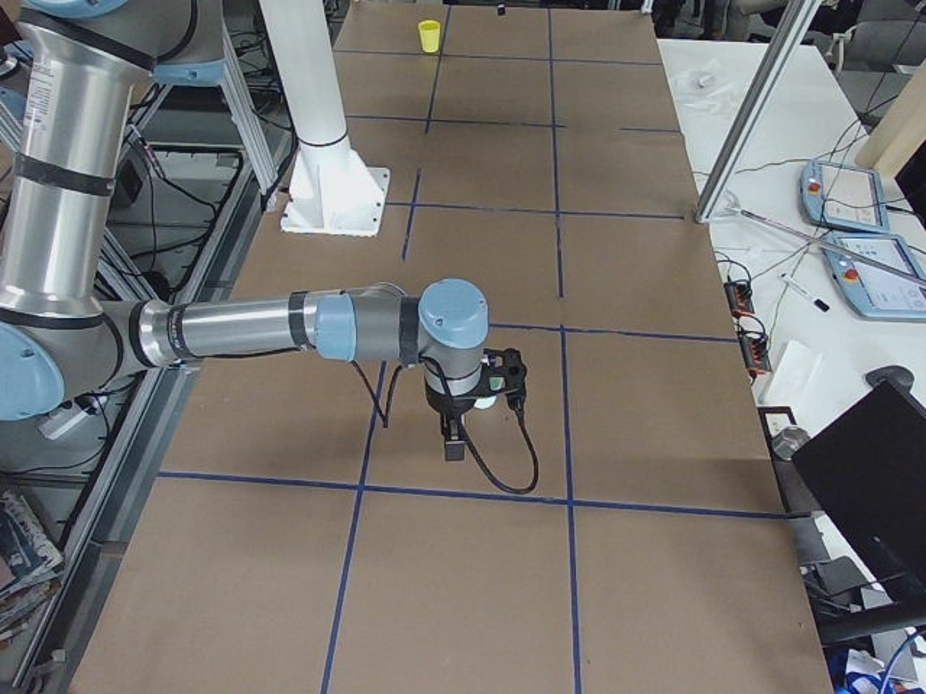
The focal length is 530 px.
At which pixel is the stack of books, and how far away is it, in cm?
(29, 560), 152.2 cm
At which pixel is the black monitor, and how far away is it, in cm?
(870, 467), 82.2 cm
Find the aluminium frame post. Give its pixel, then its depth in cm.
(795, 25), 101.6 cm
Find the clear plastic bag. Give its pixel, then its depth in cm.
(702, 88), 196.0 cm
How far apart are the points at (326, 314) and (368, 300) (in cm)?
4.9
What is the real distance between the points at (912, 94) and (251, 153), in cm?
184.7
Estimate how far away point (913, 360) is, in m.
1.310
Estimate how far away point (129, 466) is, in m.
1.900
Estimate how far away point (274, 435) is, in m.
1.086
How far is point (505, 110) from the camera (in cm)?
175.7
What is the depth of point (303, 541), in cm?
96.6
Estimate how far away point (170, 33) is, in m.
0.593
